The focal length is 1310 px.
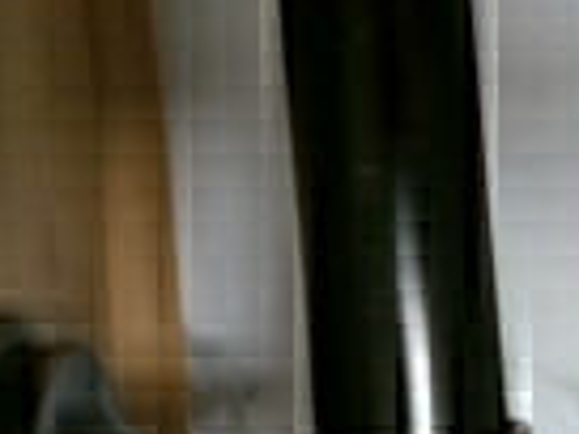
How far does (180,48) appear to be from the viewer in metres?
0.229

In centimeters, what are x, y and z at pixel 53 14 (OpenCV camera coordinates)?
(-3.2, -2.7, 17.6)

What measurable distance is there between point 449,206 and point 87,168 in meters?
0.070

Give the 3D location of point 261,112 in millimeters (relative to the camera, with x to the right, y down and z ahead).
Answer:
(-5, -18, 228)

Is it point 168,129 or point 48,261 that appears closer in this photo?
point 48,261

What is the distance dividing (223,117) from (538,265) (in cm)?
6.0

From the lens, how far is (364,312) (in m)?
0.137

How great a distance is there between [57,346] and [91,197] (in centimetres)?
4.9

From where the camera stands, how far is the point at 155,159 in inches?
8.70

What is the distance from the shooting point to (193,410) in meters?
0.228

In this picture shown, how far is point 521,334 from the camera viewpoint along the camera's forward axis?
22.6cm

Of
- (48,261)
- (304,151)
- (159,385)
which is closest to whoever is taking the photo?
(304,151)

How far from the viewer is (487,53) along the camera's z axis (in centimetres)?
22.6

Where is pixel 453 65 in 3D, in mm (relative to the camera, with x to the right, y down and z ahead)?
(17, -16, 138)

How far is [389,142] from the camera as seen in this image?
0.449 ft

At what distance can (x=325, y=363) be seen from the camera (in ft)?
0.458

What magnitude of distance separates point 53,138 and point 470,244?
0.210 ft

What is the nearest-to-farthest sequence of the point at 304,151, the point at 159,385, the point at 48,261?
the point at 304,151 < the point at 48,261 < the point at 159,385

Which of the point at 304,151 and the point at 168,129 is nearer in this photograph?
the point at 304,151

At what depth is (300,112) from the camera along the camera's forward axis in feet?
0.465

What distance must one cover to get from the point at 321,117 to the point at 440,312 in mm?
24
